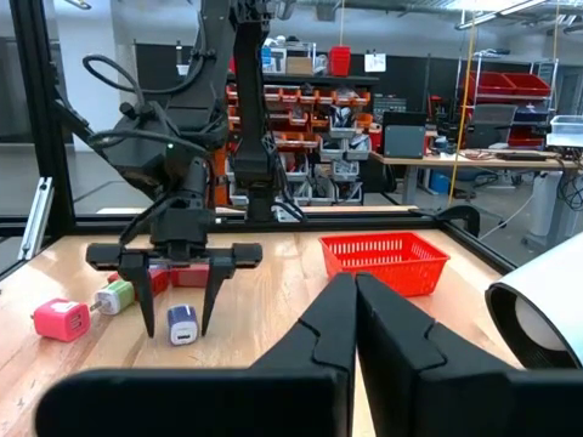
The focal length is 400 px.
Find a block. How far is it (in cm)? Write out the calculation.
Pixel: (181, 327)
Opposite edges: (180, 305), (185, 344)
Size in pixels = √((185 - 180)² + (344 - 305)²) = 39 px
Actual size ≈ 4.2 cm
Distance from the camera = focal length × actual size / size in pixels = 400 × 4.2 / 39 = 43.1 cm
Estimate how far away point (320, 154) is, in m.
2.464
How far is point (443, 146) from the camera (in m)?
2.803
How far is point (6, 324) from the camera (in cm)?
44.6
